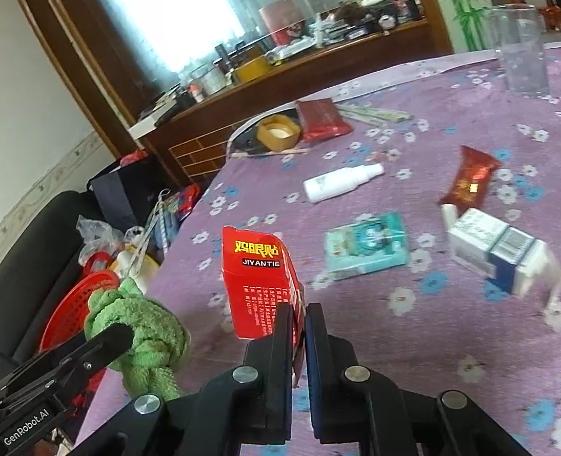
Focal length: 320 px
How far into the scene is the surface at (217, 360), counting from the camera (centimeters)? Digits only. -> 28.0
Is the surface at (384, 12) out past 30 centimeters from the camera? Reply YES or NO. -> YES
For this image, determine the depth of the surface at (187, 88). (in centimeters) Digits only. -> 105.6
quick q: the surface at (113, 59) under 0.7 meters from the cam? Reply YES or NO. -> NO
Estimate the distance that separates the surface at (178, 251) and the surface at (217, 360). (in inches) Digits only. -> 9.1
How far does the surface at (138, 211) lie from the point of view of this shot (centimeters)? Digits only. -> 122.5
